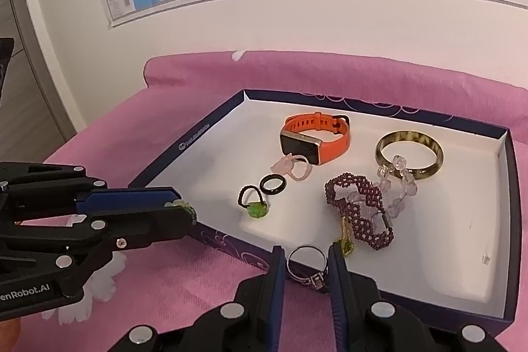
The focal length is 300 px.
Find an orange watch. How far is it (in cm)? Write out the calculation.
Pixel: (317, 150)
Edges: (280, 138), (349, 138)
Span in pixels = 349 - 280 = 69 px
Physical span ≈ 6.2 cm
Depth = focal length * physical span / span in pixels = 300 * 6.2 / 69 = 27.0 cm
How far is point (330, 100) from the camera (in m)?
0.302
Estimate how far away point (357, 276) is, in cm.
10.0
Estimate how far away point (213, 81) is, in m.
0.468
